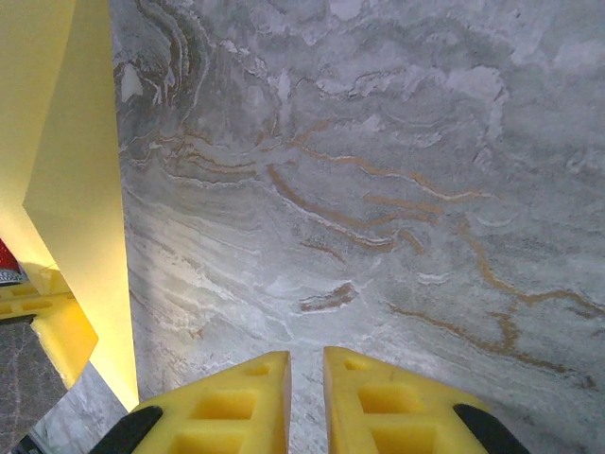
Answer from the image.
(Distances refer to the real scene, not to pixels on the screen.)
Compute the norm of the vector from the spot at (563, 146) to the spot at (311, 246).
Approx. 73 millimeters.

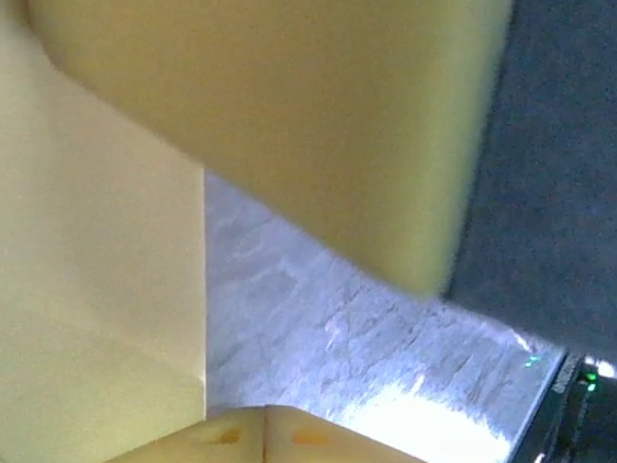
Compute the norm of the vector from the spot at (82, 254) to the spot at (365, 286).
Approx. 73 millimeters.

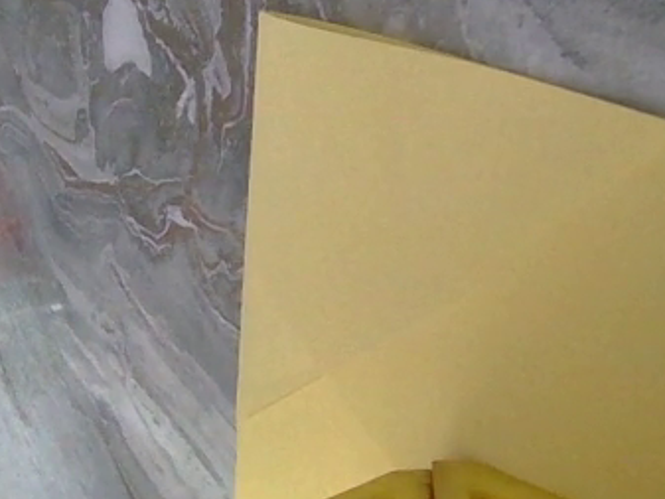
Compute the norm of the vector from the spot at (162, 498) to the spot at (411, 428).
Approx. 103 millimeters.

